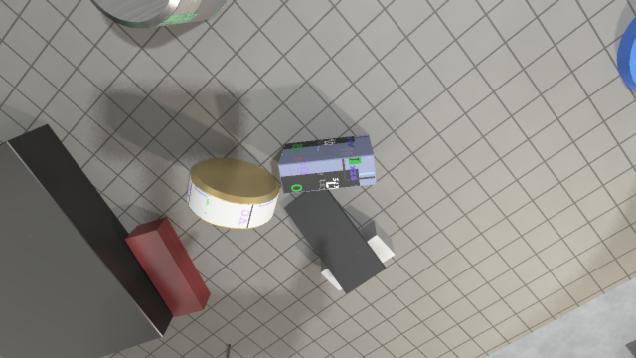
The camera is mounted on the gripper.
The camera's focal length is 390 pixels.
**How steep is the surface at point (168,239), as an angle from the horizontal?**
89 deg

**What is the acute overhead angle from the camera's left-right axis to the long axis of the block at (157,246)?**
71 deg

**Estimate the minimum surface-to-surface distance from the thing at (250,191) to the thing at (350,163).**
8mm

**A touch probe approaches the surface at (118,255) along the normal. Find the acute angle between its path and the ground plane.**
0 deg

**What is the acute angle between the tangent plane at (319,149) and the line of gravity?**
0 deg

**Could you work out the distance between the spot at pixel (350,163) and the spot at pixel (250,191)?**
94mm

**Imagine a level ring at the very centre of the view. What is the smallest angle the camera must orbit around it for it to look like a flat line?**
66 deg

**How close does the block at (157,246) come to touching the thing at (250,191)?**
70mm

